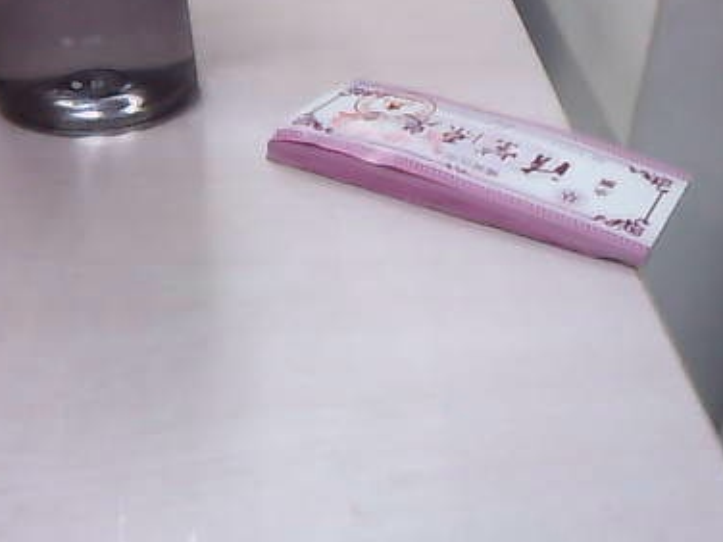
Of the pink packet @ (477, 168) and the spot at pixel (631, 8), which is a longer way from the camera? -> The spot at pixel (631, 8).
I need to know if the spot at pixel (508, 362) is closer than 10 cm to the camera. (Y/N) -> N.
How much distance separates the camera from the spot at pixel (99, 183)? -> 28.8 cm.
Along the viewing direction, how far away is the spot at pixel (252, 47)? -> 37.5 cm.
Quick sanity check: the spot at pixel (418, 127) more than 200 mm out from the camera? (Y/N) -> Y.
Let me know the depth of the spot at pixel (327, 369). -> 21.7 cm.
